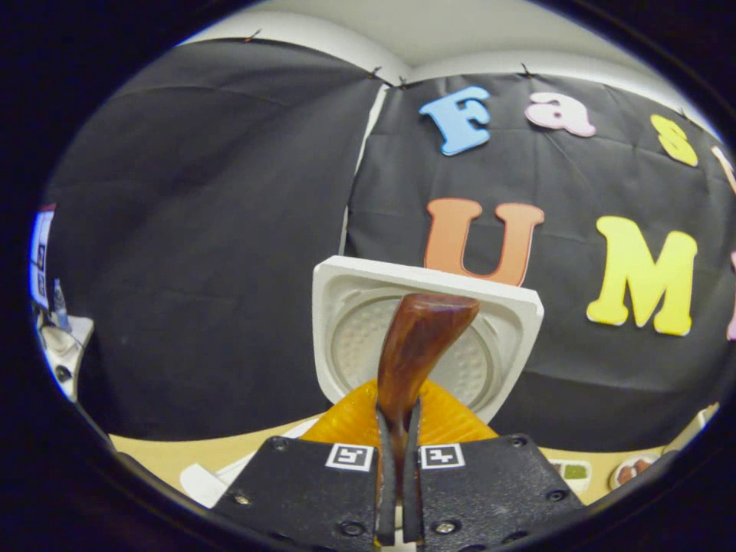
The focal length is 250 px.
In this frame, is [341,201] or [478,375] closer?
[478,375]

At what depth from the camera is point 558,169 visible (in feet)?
1.47

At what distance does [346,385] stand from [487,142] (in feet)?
2.56

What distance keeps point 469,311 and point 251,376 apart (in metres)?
0.93

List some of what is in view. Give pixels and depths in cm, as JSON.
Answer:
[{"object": "wooden spoon", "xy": [415, 354], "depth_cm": 8.8}]

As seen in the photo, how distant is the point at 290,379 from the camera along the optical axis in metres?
0.76

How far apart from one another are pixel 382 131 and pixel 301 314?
2.638ft

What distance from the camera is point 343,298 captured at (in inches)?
9.93

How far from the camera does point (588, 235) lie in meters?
0.40

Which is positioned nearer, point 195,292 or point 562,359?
point 562,359

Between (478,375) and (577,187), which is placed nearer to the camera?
(478,375)

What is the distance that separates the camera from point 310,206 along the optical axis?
0.73 m

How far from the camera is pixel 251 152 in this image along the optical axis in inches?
29.77

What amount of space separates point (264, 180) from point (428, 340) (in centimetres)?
88.0

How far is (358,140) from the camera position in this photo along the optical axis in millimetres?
776

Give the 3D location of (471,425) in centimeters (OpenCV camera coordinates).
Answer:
(4.0, 7.0, 7.6)

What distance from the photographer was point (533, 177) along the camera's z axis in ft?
1.59

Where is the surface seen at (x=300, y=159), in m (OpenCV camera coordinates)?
(-0.240, -0.443, 0.721)
